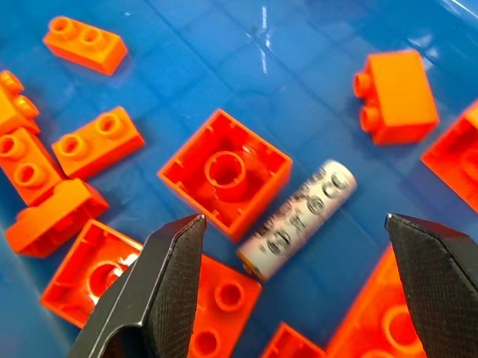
Q: the battery at column 263, row 254 how wide
I need it in centimeters.
A: 1.5 cm
Q: wondering how long the battery at column 263, row 254 is
I need it in centimeters.
A: 5.5 cm
Q: Looking at this photo, what's the depth of the battery at column 263, row 254 in centimeters?
A: 12.2 cm
